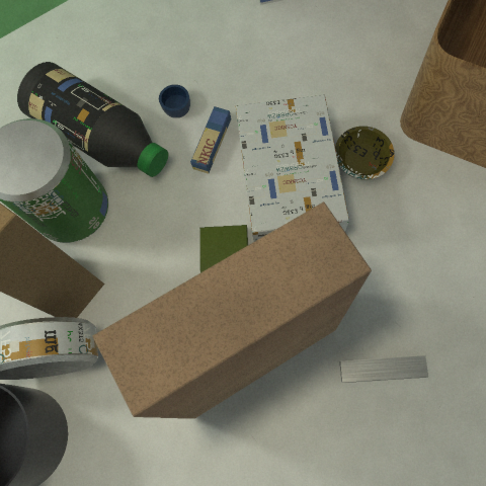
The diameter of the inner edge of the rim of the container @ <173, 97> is 2.6 cm.
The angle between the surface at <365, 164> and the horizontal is 0°.
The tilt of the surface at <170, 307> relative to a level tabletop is 0°.
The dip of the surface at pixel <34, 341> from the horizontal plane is 14°.
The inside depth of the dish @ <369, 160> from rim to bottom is 1.4 cm.
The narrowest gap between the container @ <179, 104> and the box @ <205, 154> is 2.7 cm.
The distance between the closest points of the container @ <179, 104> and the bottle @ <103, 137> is 2.8 cm.
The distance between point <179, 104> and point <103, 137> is 10.2 cm.
